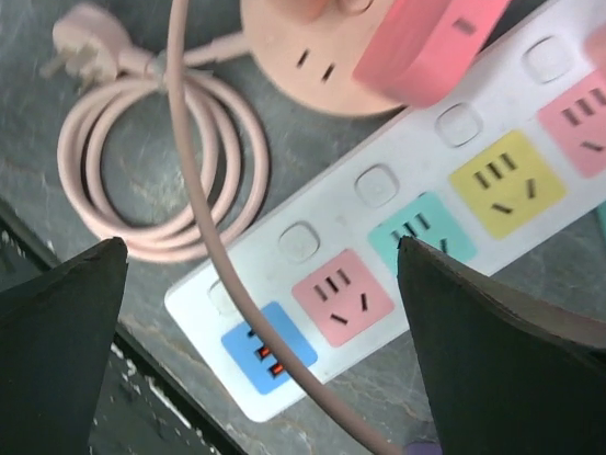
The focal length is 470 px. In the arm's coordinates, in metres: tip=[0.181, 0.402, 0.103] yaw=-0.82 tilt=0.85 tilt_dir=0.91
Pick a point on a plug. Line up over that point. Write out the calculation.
Plug: at (91, 38)
Where the gripper would land: (288, 224)
Offset right in the image ≈ -0.091 m
Offset up in the image ≈ 0.087 m
Image right, in the arm's axes = (cos(yaw), sin(yaw)) = (cos(-0.82), sin(-0.82)) = (0.682, -0.731)
Image up, in the arm's axes = (-sin(yaw), cos(yaw)) = (0.731, 0.682)
Move = offset right · image right + offset up · image up = -0.091 · (0.682, -0.731) + 0.087 · (0.731, 0.682) = (0.002, 0.126) m
New position = tip + move = (0.181, 0.402) + (0.002, 0.126) = (0.183, 0.528) m
Length of the move = √(0.002² + 0.126²) = 0.126 m
Lined up before the move (within 0.02 m)? 0.126 ≥ 0.02, so no
